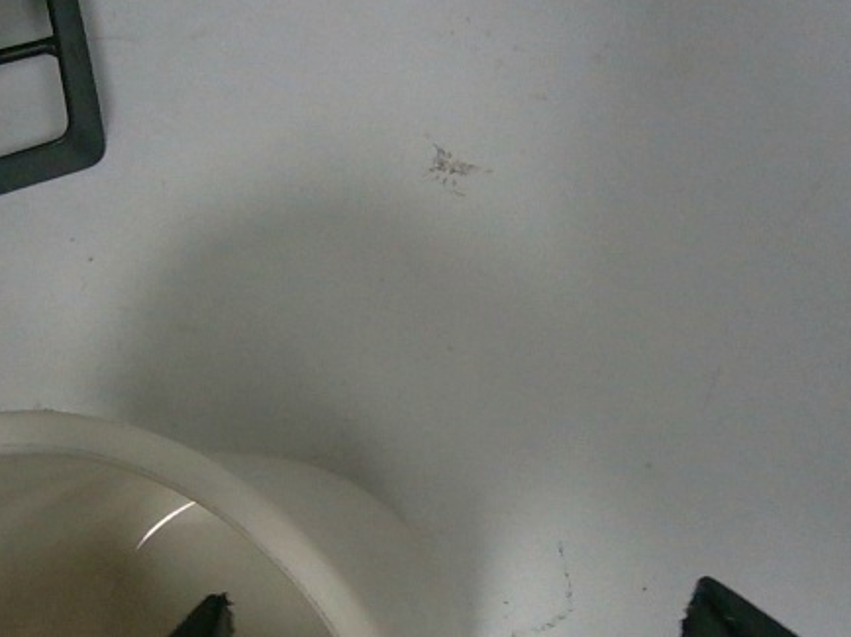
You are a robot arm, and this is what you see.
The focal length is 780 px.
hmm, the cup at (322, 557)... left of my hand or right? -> I'd say left.
